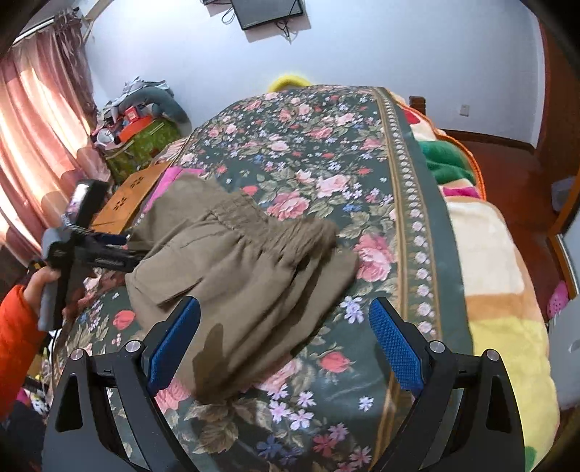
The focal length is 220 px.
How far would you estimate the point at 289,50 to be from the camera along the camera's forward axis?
1043 mm

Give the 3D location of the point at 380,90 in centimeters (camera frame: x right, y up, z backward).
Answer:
(30.8, 47.8, -54.7)

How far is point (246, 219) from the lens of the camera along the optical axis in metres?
0.193

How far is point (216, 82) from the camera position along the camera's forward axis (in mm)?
1280

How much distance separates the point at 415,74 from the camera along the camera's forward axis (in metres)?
0.969

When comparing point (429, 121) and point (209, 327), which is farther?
point (429, 121)

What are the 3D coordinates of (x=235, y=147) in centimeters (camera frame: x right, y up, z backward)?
(-15.4, 29.4, -65.9)

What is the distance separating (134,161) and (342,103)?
157.8 centimetres

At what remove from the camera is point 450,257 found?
0.166 m

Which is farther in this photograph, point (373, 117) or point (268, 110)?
point (268, 110)

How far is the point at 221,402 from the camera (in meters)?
0.116

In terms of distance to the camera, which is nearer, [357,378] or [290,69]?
[357,378]

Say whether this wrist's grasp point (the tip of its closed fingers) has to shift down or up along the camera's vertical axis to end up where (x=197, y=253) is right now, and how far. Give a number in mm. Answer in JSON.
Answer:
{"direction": "up", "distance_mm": 27}

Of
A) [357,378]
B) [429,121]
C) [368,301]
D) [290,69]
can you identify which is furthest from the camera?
[290,69]

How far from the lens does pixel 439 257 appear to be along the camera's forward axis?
172 mm

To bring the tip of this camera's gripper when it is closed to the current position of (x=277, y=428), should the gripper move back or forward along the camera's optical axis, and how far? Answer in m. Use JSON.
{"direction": "back", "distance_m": 0.027}

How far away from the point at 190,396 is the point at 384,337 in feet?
0.415

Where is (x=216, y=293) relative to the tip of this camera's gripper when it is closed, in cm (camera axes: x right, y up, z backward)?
(-4.5, 0.2, -1.0)

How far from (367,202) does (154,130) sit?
172.1cm

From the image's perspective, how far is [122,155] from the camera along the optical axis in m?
1.321

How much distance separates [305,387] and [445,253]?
0.169 metres

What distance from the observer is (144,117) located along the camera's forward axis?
1257 mm

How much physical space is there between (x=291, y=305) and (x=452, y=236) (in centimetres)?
17.1

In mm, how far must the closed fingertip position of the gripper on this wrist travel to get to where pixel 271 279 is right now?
28

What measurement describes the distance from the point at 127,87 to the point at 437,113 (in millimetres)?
2398

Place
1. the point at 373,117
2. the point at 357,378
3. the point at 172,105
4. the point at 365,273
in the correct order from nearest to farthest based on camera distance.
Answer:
the point at 357,378 → the point at 365,273 → the point at 373,117 → the point at 172,105

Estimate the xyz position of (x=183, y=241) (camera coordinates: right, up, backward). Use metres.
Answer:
(-0.078, -0.001, -0.164)
